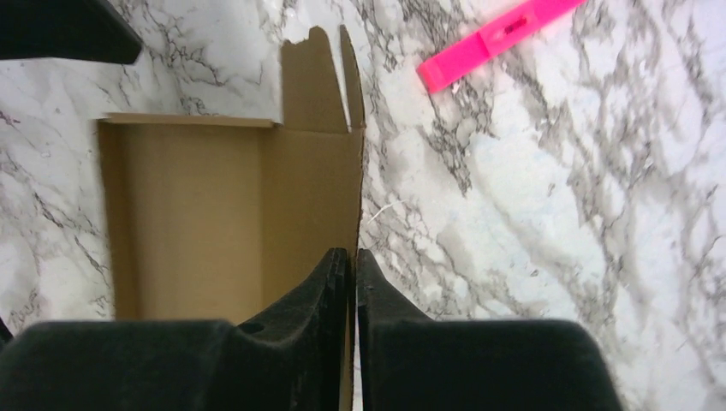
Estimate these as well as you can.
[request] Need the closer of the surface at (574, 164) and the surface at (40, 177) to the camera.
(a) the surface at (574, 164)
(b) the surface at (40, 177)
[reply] (b) the surface at (40, 177)
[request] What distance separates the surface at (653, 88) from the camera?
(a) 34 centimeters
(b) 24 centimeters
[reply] (a) 34 centimeters
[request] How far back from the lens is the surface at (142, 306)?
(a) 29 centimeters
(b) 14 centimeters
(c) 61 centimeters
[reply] (a) 29 centimeters
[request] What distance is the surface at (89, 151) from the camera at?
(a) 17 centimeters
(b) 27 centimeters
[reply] (b) 27 centimeters
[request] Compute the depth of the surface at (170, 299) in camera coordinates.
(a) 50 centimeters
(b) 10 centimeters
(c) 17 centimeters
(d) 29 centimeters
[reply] (d) 29 centimeters
